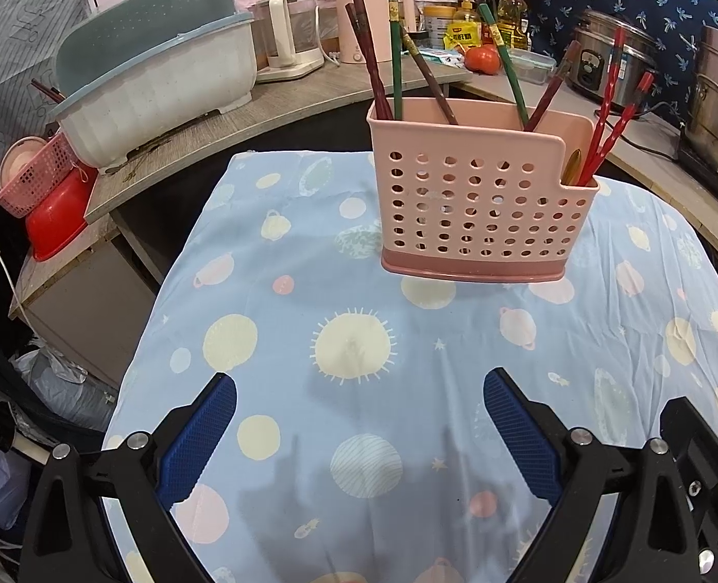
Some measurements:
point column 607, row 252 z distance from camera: 275 millimetres
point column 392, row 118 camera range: 229 millimetres
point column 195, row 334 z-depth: 267 millimetres
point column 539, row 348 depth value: 230 millimetres
